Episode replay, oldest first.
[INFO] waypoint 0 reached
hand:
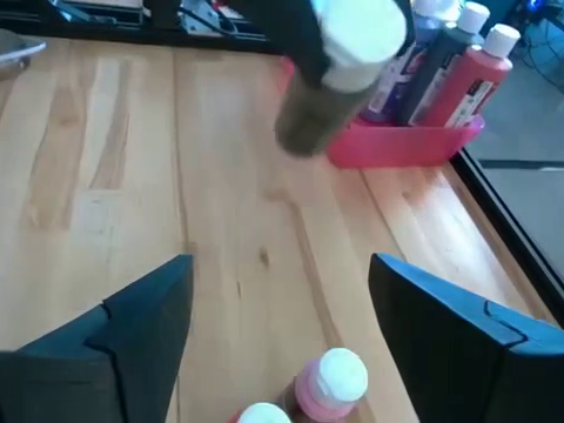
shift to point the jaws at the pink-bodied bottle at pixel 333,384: 29mm to the right / 95mm down
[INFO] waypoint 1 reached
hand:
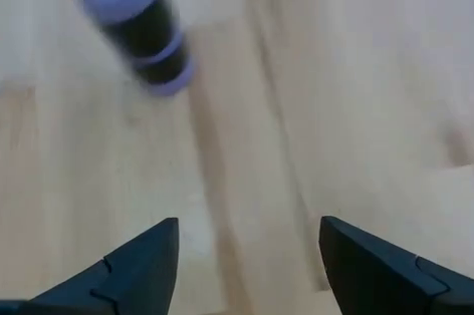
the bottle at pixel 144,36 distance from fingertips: 88mm
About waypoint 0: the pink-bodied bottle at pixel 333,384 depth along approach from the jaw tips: 53mm
